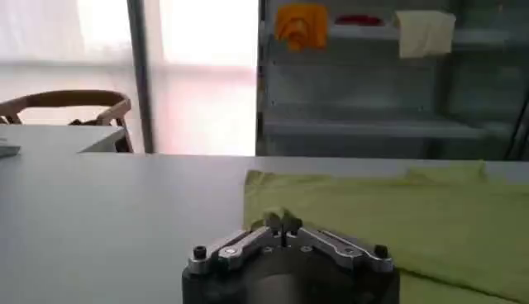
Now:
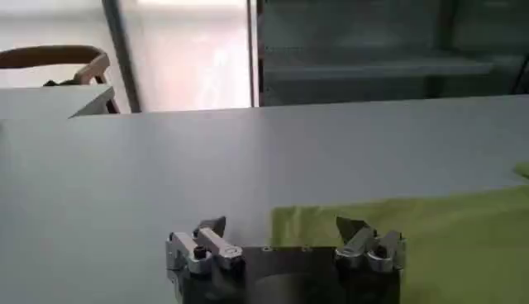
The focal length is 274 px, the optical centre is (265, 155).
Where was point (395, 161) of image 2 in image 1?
[347, 212]
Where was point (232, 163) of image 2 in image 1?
[200, 202]
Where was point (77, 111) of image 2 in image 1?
[85, 148]
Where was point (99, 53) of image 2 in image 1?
[123, 98]
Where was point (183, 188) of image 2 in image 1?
[149, 220]
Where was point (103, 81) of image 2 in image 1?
[122, 123]
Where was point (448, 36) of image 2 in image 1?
[444, 103]
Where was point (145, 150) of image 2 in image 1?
[129, 185]
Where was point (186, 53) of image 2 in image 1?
[200, 103]
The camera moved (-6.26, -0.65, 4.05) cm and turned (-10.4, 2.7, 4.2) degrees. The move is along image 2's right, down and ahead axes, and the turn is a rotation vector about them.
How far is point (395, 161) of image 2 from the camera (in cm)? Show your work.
Match in image 1: (347, 212)
Lens distortion: small
With the camera's turn undone = (347, 212) rotated by (10.4, -2.7, -4.2) degrees = (334, 156)
Parallax in x = 334 − 395 = -61 px
Pixels from centre = 334 − 265 = 69 px
Depth = (focal length × move right − pixels from centre × move ahead) ÷ parallax = (274 × (-6.26) − 69 × 4.05) ÷ (-61) = (-1715.24 − 279.45) ÷ (-61) = -1994.69 ÷ (-61) = 32.7 cm
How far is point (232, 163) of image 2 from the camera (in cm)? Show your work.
Match in image 1: (200, 202)
Lens distortion: small
With the camera's turn undone = (200, 202) rotated by (10.4, -2.7, -4.2) degrees = (189, 157)
Parallax in x = 189 − 232 = -43 px
Pixels from centre = 189 − 265 = -76 px
Depth = (focal length × move right − pixels from centre × move ahead) ÷ parallax = (274 × (-6.26) − (-76) × 4.05) ÷ (-43) = (-1715.24 − (-307.8)) ÷ (-43) = -1407.44 ÷ (-43) = 32.7 cm
